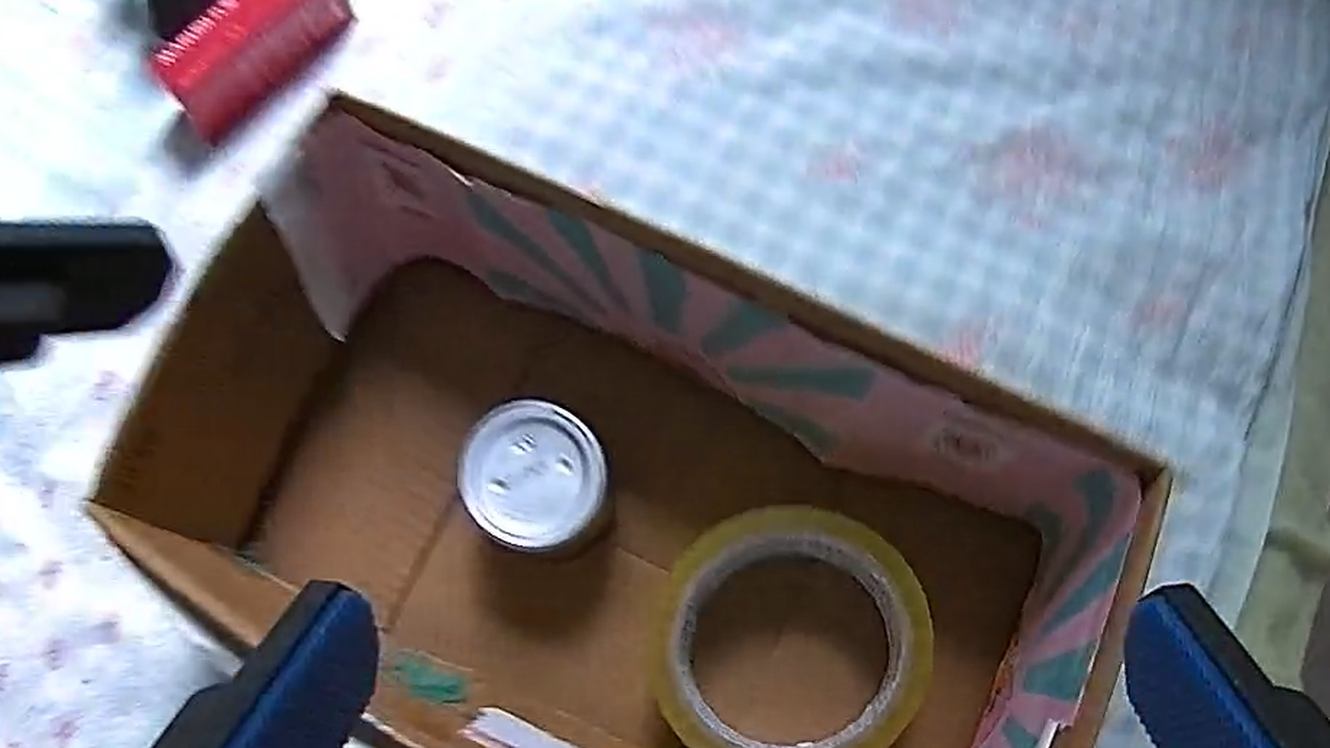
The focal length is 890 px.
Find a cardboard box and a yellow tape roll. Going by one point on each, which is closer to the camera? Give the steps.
Cardboard box: pixel (408, 282), depth ~ 36.0 cm
Yellow tape roll: pixel (754, 537), depth ~ 29.7 cm
Compare the depths: 29.7 < 36.0
Answer: yellow tape roll
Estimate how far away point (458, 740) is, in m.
0.230
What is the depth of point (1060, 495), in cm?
29.5
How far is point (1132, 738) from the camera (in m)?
0.304
